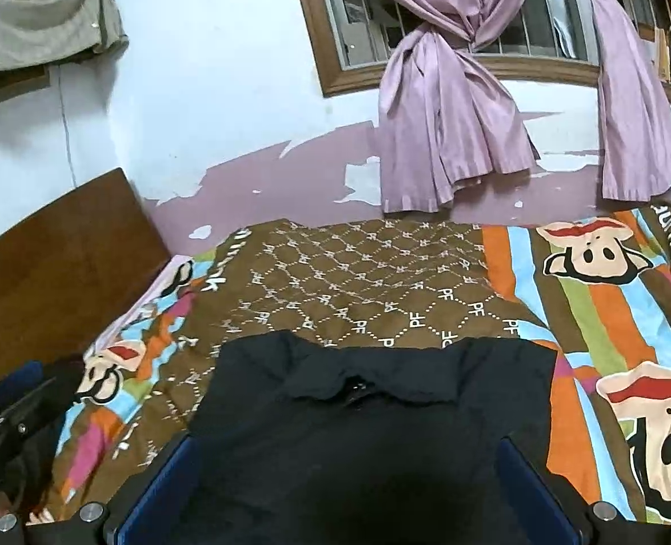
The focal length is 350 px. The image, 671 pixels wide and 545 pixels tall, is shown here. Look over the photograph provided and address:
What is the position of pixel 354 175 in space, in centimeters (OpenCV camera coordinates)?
(6.0, -32.9, 115.2)

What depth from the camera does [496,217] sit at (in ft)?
3.567

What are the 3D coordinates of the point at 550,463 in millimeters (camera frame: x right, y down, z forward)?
(257, 213, 310)

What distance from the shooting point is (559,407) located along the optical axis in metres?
0.366

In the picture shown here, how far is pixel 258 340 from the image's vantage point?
0.584m

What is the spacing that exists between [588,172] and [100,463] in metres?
1.547

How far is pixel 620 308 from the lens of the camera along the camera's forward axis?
59.0 cm

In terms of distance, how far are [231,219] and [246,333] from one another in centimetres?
78.9

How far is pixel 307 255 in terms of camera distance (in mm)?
963

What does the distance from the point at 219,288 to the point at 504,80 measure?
3.408 feet

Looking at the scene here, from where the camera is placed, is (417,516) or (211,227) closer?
(417,516)

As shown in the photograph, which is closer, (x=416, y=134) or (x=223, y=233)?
(x=416, y=134)

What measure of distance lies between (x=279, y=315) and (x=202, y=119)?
2.921 ft

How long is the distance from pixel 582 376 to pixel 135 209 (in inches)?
60.90

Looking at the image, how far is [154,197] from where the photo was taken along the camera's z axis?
1.352 metres

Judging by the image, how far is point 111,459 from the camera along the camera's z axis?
1.634 ft

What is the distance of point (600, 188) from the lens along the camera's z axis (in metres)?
0.917

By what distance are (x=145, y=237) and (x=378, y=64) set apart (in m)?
1.094

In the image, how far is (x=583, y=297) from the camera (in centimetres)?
65.4

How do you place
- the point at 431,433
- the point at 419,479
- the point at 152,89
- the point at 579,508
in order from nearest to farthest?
1. the point at 579,508
2. the point at 419,479
3. the point at 431,433
4. the point at 152,89

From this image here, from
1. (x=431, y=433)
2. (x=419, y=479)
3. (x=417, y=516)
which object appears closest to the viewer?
(x=417, y=516)

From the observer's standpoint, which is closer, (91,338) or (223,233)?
(91,338)

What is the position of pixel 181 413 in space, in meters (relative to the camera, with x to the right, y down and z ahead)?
(-0.268, 0.231, 0.524)
